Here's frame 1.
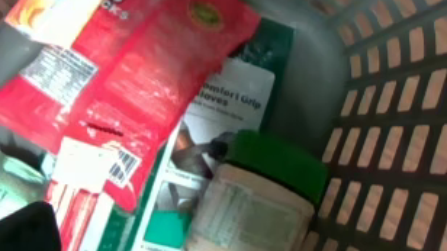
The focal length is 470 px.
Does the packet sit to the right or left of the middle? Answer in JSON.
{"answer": "left"}
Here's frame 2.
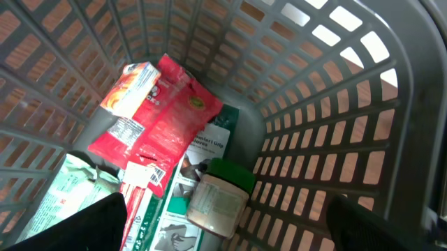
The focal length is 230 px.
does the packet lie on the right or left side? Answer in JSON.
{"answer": "left"}
